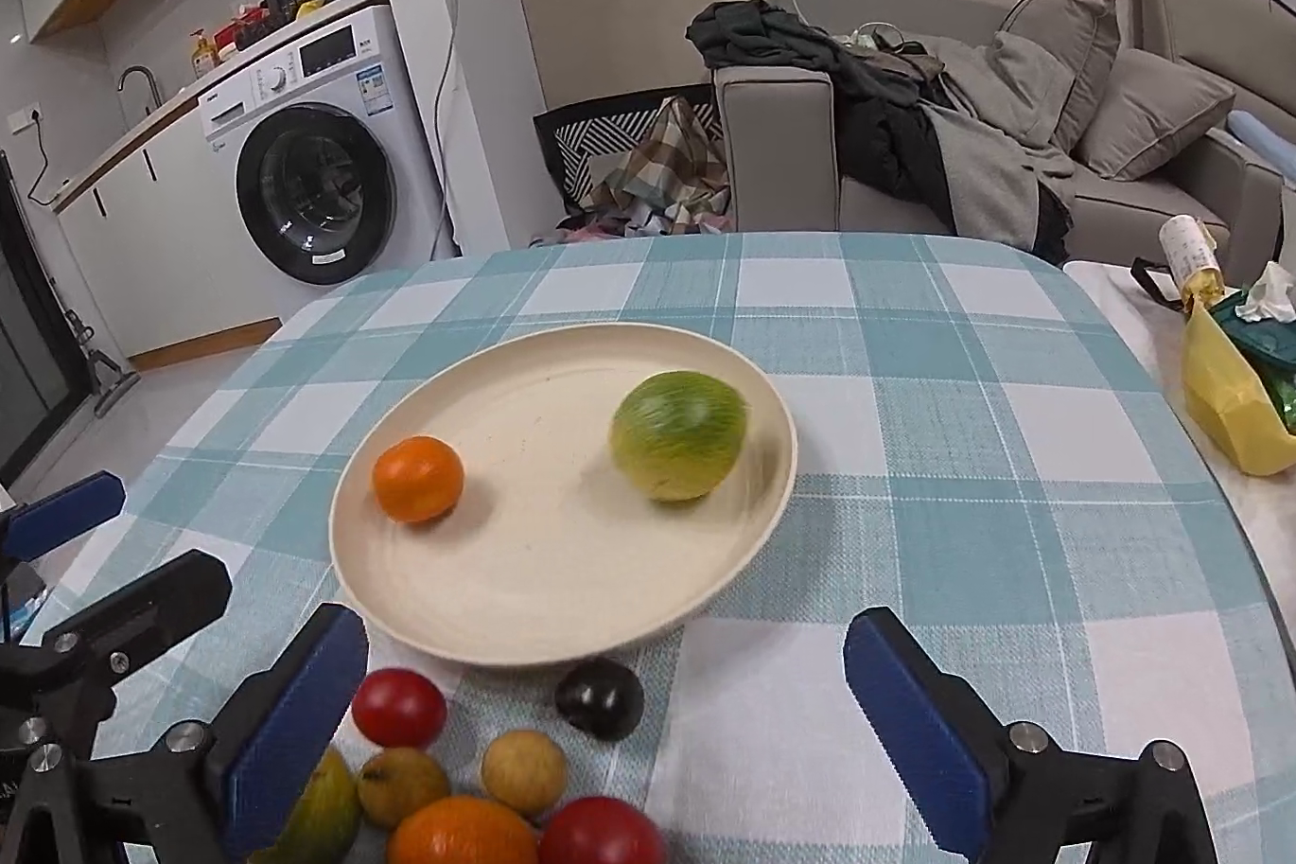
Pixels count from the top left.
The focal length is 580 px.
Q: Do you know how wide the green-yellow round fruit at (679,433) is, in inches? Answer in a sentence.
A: The width of the green-yellow round fruit at (679,433) is 2.1 in.
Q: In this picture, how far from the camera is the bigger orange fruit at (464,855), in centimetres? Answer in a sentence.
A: The z-distance from the camera to the bigger orange fruit at (464,855) is 11.3 cm.
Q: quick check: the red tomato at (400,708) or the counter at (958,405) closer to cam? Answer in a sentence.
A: In this photo, of the red tomato at (400,708) and the counter at (958,405), the one closer to the camera is the red tomato.
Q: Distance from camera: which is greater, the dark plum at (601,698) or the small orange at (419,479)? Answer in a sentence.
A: Of the dark plum at (601,698) and the small orange at (419,479), the more distant from the viewpoint is the small orange.
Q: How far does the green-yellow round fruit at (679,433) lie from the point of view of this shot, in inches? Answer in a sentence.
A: The camera is separated from the green-yellow round fruit at (679,433) by 8.3 in.
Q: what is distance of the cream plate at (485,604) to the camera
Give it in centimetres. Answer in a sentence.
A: From where the picture was taken, the cream plate at (485,604) is about 21.2 cm away.
